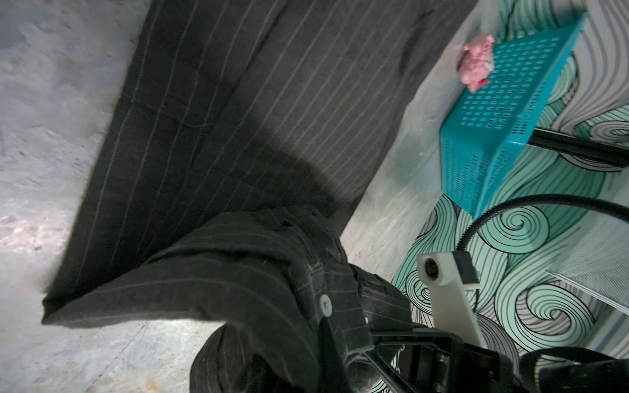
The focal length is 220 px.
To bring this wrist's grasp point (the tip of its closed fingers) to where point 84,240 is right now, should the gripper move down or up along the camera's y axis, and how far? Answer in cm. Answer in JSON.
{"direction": "up", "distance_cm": 3.2}

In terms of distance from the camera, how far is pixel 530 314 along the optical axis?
566 mm

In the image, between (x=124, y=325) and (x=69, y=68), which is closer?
(x=69, y=68)

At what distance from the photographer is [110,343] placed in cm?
15.7

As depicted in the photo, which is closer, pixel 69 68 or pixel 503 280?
pixel 69 68

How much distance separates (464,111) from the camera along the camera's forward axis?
39.4 centimetres

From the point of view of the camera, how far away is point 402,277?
0.735m

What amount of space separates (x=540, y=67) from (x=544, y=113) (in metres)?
0.322

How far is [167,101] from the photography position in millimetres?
118

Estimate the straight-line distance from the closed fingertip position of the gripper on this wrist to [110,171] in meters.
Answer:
0.121

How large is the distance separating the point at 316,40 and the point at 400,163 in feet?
0.851

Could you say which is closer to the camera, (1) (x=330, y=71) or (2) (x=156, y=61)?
(2) (x=156, y=61)

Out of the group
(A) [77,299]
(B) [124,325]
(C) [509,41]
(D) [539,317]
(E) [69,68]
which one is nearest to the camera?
(E) [69,68]

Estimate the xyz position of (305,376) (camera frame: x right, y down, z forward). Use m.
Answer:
(-0.001, 0.048, 0.065)

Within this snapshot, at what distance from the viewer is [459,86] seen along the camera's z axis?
0.394m

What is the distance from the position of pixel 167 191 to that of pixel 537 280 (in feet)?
2.720

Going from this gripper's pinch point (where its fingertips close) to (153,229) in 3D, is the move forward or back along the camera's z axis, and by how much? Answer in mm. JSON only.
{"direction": "forward", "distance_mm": 45}

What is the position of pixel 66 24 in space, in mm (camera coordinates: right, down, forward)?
(-99, -68, 89)

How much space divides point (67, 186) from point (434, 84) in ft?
1.338

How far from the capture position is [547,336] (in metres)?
0.542

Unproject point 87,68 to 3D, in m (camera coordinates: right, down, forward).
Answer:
(-0.099, -0.055, 0.098)

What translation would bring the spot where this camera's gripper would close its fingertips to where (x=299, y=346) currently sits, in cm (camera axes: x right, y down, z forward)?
(-0.3, -0.5, -1.8)

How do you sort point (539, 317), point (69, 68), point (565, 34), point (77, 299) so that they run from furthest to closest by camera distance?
1. point (539, 317)
2. point (565, 34)
3. point (77, 299)
4. point (69, 68)

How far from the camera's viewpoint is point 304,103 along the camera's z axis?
0.574 feet

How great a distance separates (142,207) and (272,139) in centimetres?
9.3

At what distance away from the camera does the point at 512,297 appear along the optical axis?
1.941 ft

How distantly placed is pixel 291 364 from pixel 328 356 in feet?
0.039
